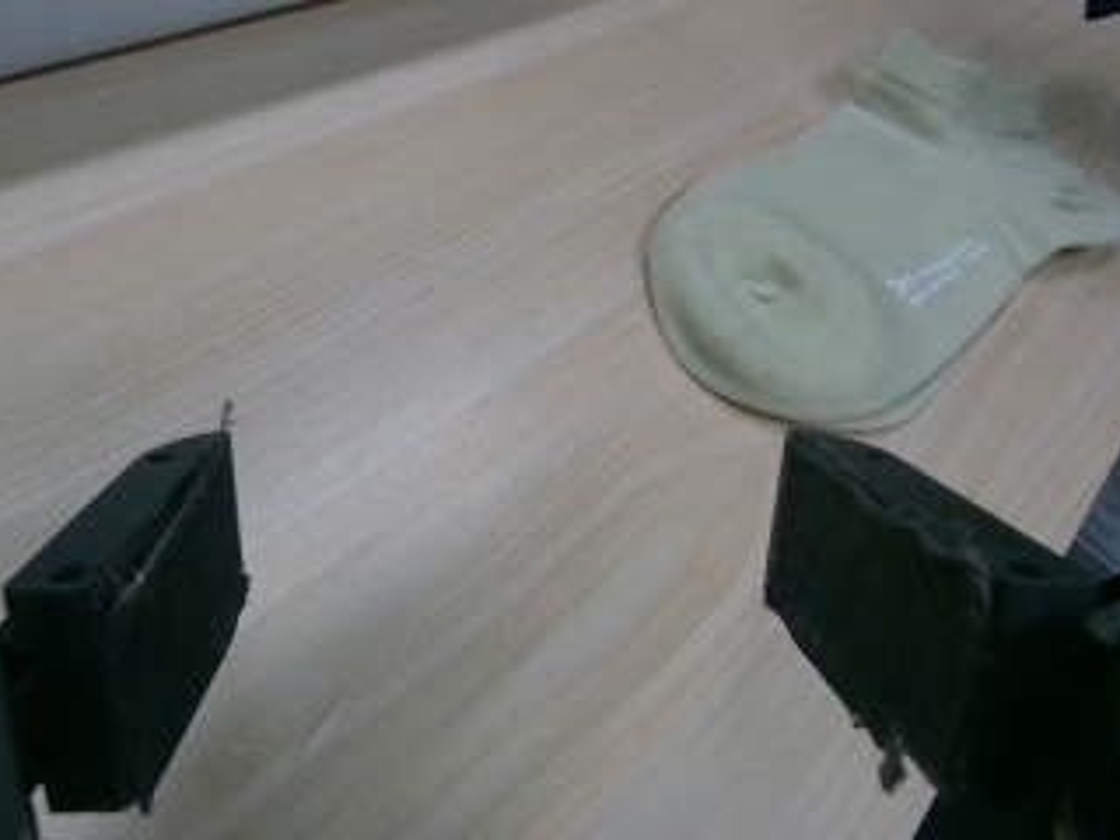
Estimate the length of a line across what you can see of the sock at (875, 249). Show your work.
Physical size: about 9.0 cm
Endpoints: (786, 141), (959, 352)
Apparent size = sqrt((959 - 786)^2 + (352 - 141)^2) = 273 px
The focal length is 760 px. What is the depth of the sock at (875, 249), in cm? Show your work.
Distance from the camera = focal length * physical size / apparent size = 760 * 9.0 / 273 = 25.1 cm
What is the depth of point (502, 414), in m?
0.163
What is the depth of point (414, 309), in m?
0.172
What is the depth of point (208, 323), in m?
0.154
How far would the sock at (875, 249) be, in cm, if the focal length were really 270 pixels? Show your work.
Distance from the camera = focal length * physical size / apparent size = 270 * 9.0 / 273 = 8.9 cm
